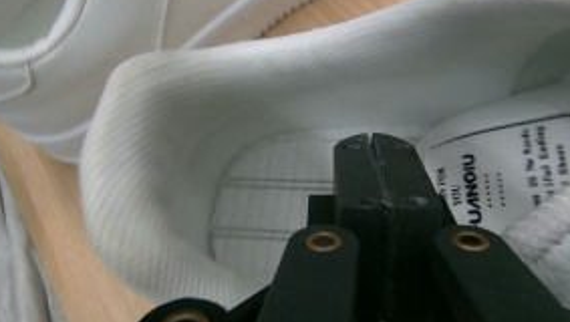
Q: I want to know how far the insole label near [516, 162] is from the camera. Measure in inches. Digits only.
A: 5.1
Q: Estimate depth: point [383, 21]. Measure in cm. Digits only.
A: 11.1
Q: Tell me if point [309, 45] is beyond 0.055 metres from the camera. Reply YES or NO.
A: YES
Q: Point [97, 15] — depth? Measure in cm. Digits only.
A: 15.8
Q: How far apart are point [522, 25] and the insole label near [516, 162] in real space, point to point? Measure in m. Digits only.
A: 0.044
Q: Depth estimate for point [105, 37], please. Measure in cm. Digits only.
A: 16.4
